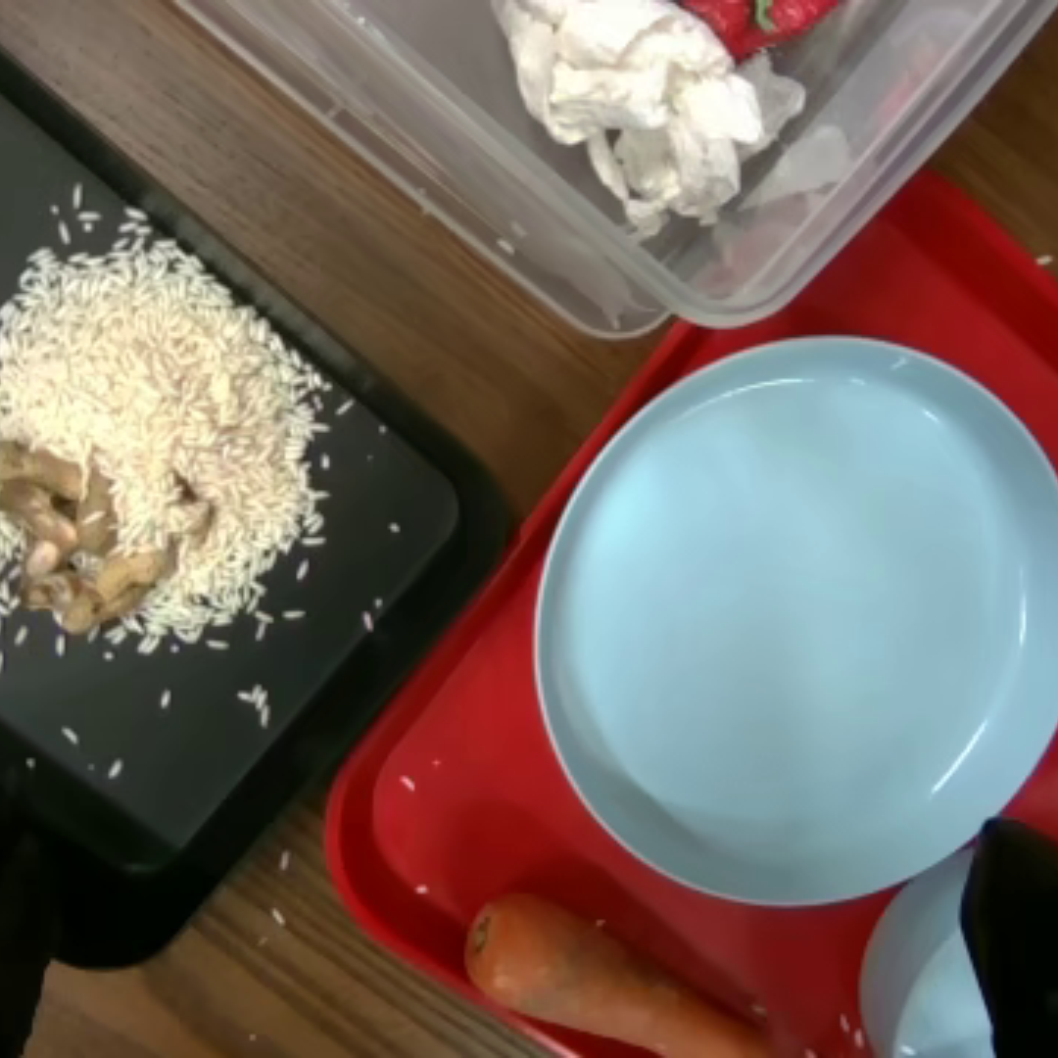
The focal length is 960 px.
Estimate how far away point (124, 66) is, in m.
0.28
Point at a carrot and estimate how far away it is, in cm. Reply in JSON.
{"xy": [551, 968], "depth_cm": 29.4}
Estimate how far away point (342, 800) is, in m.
0.30
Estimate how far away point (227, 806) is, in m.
0.31
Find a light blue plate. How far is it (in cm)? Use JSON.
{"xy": [812, 612], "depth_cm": 32.3}
